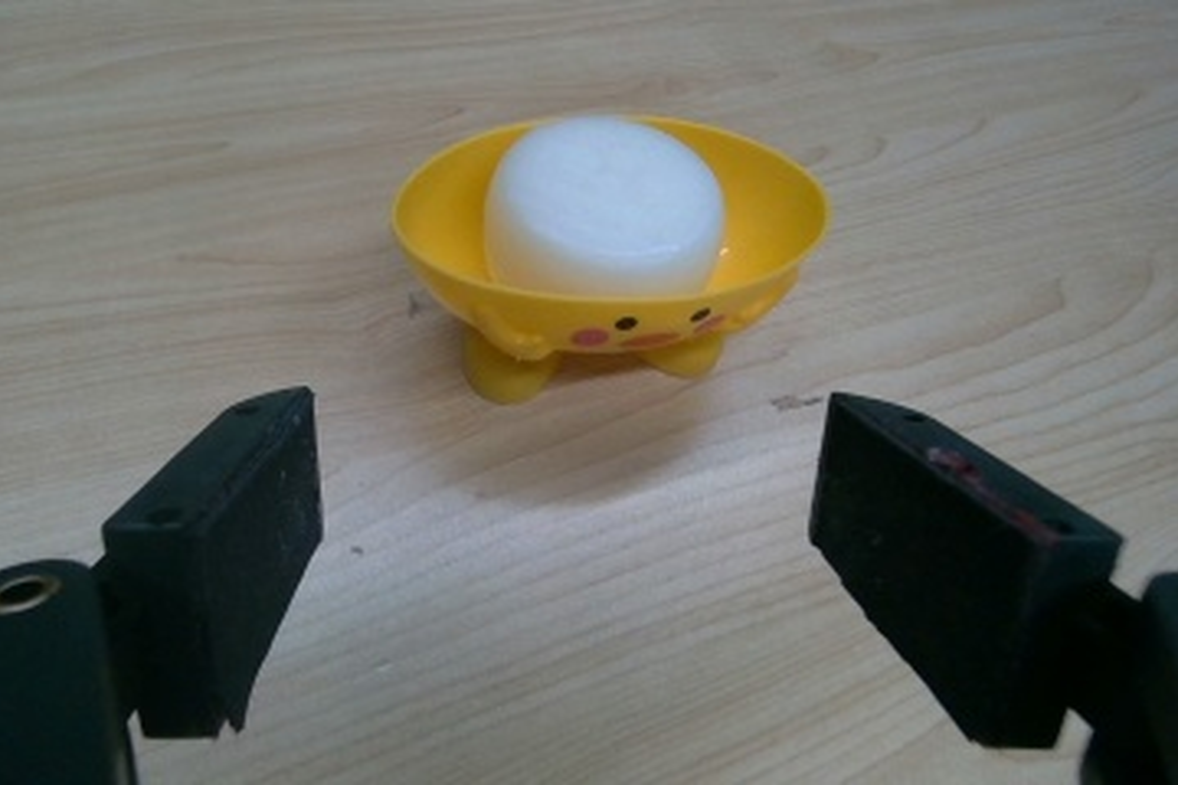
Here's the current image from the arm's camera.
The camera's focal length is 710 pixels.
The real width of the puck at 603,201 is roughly 6 cm.
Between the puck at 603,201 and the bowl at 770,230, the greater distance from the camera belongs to the bowl.
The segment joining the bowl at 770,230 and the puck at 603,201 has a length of 7 cm.
